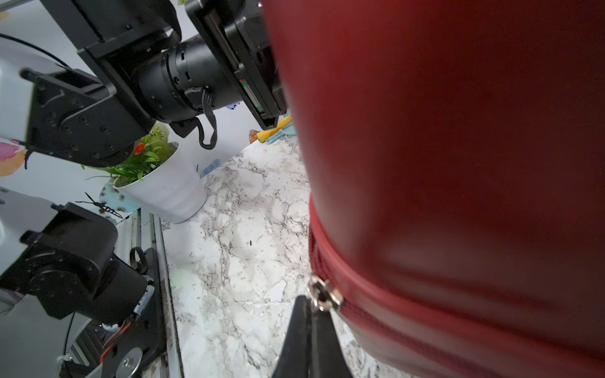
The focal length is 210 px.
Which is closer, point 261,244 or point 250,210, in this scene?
point 261,244

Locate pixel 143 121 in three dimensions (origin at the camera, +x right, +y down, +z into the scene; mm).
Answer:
(-137, -53, 181)

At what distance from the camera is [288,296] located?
0.24 metres

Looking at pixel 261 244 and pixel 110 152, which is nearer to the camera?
pixel 110 152

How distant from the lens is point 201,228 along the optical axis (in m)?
0.39

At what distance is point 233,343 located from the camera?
0.23 m

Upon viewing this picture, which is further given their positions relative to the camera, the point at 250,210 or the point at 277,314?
the point at 250,210

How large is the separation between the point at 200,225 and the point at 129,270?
4.92 inches

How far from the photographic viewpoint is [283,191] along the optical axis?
1.257ft

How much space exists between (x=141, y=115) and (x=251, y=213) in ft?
0.72

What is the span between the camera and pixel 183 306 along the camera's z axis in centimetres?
28.1

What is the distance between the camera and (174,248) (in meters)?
0.37

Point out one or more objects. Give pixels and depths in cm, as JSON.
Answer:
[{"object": "potted plant", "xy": [163, 193], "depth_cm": 37.1}]

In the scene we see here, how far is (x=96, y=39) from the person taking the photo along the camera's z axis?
0.512 ft

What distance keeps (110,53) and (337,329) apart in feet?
0.95

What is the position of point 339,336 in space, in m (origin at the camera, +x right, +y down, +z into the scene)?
(0.034, 0.129, 0.197)

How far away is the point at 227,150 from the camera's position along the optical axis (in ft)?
1.97

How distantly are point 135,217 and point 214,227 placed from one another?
26.3 cm
